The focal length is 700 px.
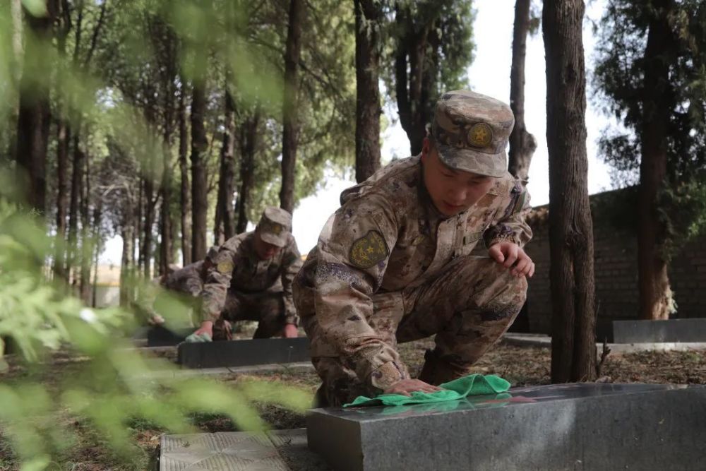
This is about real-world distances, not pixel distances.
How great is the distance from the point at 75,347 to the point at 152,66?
59 cm

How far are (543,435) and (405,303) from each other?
1331 mm

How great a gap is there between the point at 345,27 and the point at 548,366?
8327 mm

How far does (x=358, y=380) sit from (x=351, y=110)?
10.4m

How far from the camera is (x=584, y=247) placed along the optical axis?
171 inches

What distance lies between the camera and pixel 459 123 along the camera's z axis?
9.23ft

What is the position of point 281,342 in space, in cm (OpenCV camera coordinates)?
(-71, 106, 691)

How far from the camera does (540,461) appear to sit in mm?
2213

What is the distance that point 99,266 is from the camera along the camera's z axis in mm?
970

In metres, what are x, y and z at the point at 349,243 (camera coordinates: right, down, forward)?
(-0.02, 0.03, 2.84)

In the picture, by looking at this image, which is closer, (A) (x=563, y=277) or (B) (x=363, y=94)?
(A) (x=563, y=277)

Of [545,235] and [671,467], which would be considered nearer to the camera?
[671,467]

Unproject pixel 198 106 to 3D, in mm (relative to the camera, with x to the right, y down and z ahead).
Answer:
(-2508, -2089, 11336)

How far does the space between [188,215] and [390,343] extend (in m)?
17.1

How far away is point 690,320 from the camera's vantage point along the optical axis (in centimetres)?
788

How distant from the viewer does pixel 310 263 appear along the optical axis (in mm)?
3326

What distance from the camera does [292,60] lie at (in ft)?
33.4

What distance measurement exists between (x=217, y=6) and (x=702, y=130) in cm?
999

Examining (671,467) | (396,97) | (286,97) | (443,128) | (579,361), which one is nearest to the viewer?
(286,97)

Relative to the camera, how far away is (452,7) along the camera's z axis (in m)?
11.9

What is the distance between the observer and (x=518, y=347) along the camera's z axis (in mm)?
8602

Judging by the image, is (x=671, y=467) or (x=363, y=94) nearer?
(x=671, y=467)

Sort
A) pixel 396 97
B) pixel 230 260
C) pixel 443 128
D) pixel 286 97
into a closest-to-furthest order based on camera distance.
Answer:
pixel 286 97 < pixel 443 128 < pixel 230 260 < pixel 396 97
